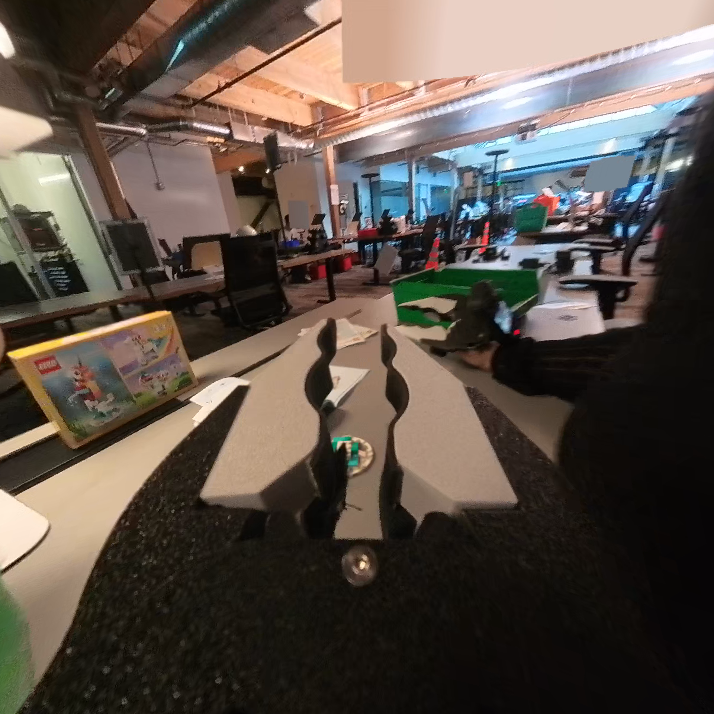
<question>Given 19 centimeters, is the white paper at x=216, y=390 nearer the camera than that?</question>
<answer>no</answer>
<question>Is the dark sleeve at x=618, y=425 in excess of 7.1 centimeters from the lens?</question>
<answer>yes</answer>
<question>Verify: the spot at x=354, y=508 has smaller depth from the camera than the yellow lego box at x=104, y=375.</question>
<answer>yes</answer>
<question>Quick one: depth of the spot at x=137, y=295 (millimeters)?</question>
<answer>About 2006 millimeters.</answer>
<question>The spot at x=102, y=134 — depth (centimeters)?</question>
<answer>The depth is 414.1 centimeters.</answer>
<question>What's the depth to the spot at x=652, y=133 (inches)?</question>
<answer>It's about 177.6 inches away.</answer>
